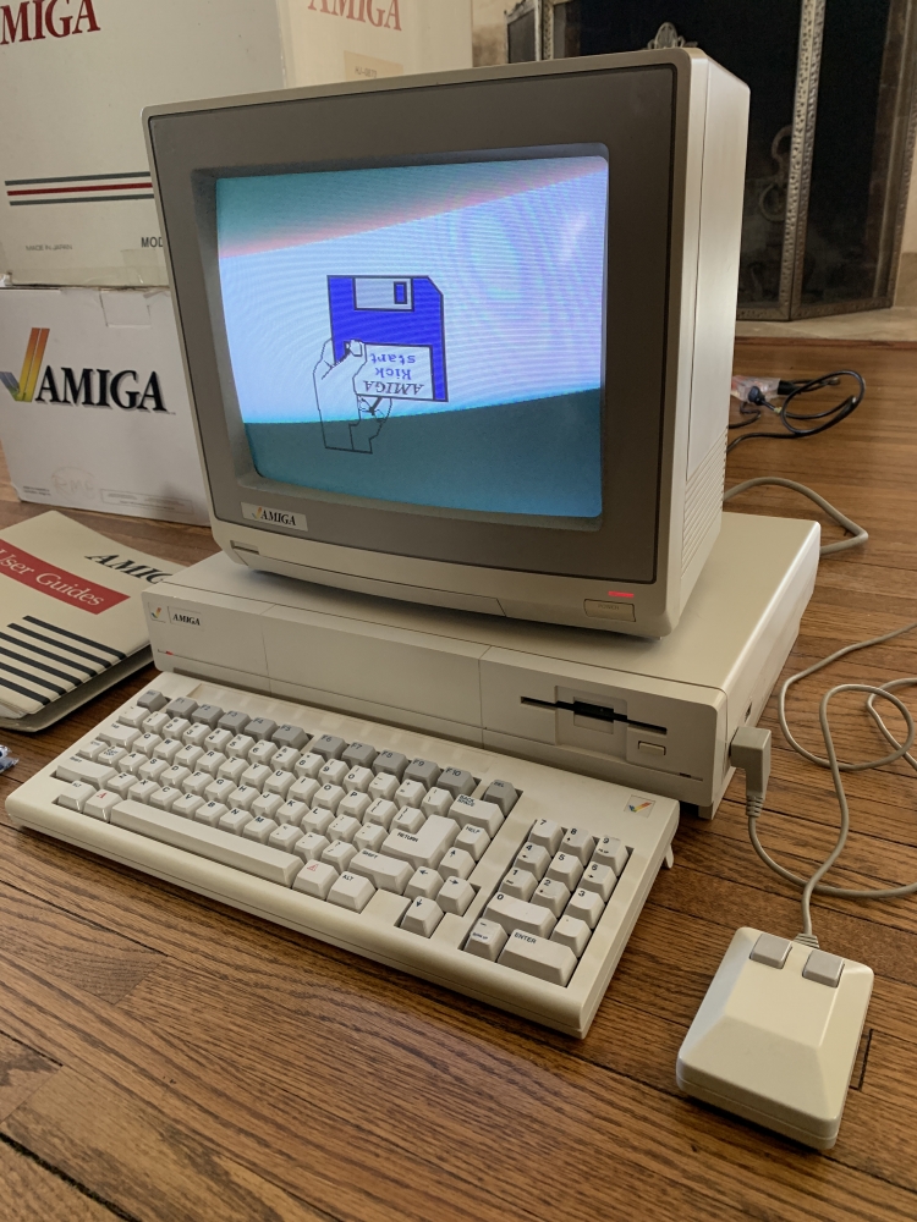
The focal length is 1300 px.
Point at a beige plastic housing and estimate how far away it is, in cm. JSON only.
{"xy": [516, 660], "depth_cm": 84.5}
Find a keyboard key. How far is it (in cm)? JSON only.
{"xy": [207, 843], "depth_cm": 79.5}
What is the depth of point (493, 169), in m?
0.76
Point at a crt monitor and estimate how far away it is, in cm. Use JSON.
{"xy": [467, 328], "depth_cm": 81.0}
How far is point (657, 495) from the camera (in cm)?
78.4
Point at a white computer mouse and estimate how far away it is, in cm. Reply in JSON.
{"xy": [779, 1035], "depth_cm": 65.3}
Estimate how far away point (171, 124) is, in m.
0.84
